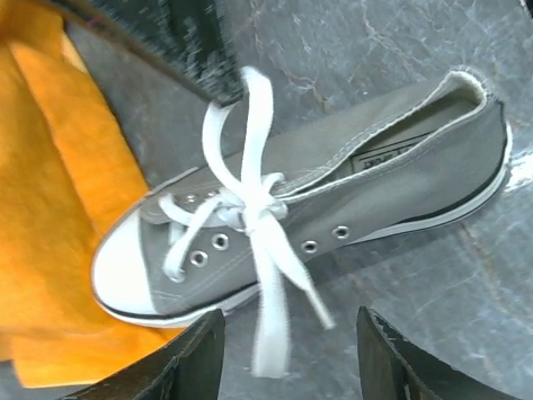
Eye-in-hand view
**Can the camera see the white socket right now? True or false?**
false

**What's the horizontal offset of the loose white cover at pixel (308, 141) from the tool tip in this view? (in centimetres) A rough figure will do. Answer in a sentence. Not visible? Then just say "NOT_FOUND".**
NOT_FOUND

